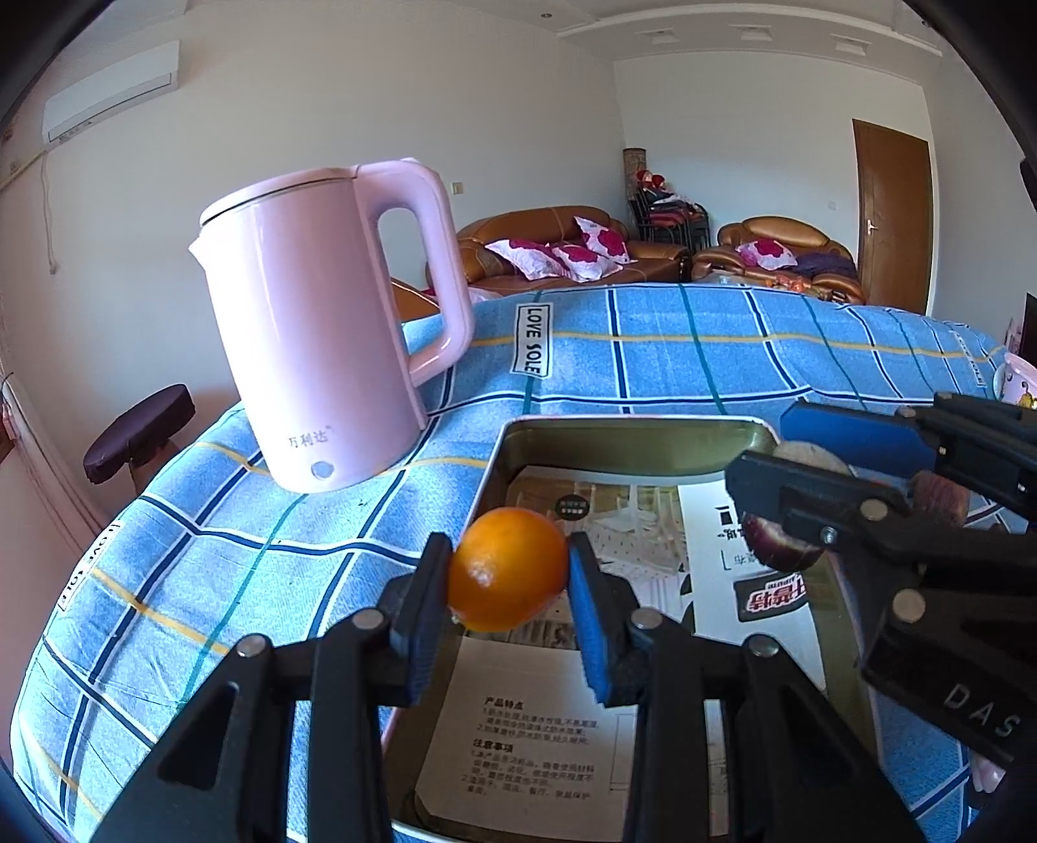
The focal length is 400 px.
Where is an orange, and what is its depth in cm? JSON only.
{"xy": [509, 566], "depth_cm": 10.2}
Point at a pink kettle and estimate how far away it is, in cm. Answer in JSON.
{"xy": [290, 253], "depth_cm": 19.2}
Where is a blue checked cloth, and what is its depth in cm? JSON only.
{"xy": [218, 554], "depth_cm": 20.5}
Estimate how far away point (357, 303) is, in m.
0.234
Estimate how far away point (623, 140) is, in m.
3.312
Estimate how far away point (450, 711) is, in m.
0.129
